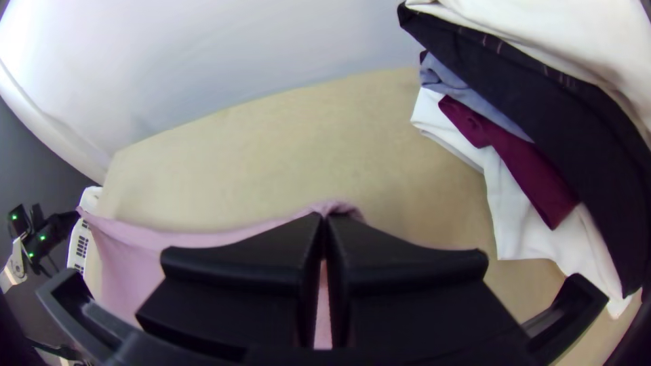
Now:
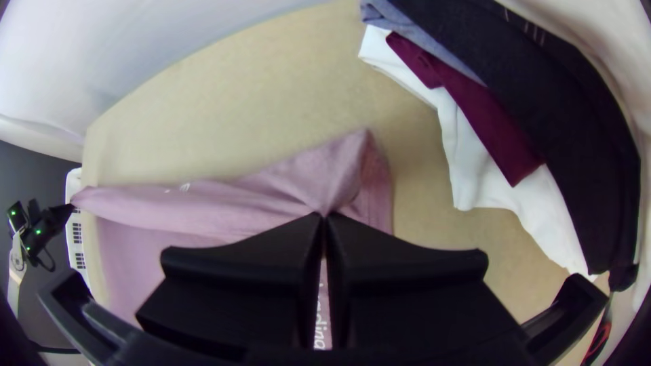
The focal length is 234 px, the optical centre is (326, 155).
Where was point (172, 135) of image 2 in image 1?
[210, 177]
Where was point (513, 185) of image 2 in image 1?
[552, 228]
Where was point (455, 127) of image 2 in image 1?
[499, 182]
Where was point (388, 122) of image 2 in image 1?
[436, 183]
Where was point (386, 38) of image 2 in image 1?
[439, 103]
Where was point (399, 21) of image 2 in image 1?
[455, 85]
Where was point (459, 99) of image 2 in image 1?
[504, 155]
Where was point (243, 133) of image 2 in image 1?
[289, 186]
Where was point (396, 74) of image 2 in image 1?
[444, 137]
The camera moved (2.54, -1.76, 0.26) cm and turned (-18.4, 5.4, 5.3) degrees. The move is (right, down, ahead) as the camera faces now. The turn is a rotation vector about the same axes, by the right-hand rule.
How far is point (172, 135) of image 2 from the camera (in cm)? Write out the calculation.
Match in image 1: (210, 177)
Lens distortion: too large to triangulate
Estimated depth ≈ 27.5 cm
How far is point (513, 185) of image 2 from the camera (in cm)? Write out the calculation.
Match in image 1: (552, 228)
Lens distortion: too large to triangulate
Estimated depth ≈ 11.4 cm
